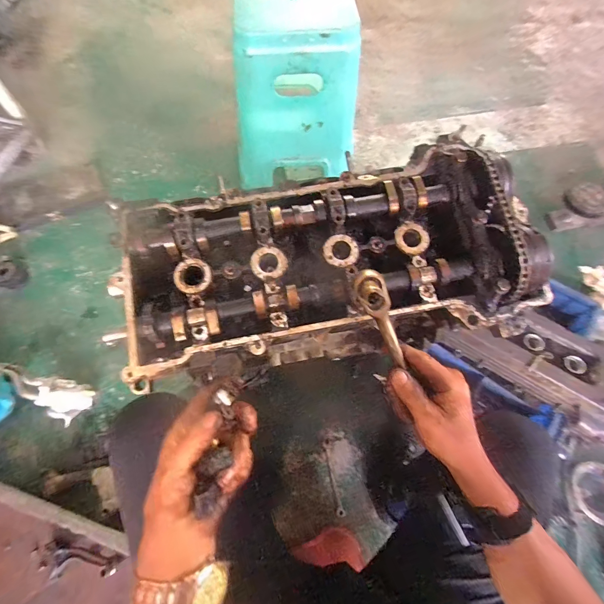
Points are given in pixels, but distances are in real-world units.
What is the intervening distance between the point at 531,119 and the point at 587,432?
122.6cm

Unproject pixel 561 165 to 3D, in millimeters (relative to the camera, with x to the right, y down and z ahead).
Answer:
(893, -470, 1084)

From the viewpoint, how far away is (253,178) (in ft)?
3.101

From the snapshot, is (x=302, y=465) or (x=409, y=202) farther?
(x=302, y=465)

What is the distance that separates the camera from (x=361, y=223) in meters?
0.385

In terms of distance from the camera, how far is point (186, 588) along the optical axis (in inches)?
10.28

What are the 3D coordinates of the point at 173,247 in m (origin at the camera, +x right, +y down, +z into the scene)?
(-0.144, -0.061, 0.354)

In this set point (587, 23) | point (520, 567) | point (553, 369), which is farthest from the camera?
point (587, 23)

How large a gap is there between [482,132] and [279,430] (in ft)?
3.970

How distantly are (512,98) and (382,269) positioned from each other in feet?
4.551

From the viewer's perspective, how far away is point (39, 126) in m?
1.186

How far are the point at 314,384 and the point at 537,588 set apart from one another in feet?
1.815

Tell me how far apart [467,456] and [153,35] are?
5.975ft

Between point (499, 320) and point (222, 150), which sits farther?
point (222, 150)

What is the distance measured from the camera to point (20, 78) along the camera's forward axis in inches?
47.78

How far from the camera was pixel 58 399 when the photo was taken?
2.434 feet

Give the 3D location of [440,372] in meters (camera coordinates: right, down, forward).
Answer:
(0.136, 0.069, 0.318)

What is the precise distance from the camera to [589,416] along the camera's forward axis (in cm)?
66.9

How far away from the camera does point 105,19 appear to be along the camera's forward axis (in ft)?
4.186

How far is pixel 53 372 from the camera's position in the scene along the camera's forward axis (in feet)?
2.831

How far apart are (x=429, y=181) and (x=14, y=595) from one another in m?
1.117

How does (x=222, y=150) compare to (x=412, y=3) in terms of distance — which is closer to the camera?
(x=222, y=150)

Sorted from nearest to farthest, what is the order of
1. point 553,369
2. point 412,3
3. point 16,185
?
point 553,369 < point 16,185 < point 412,3
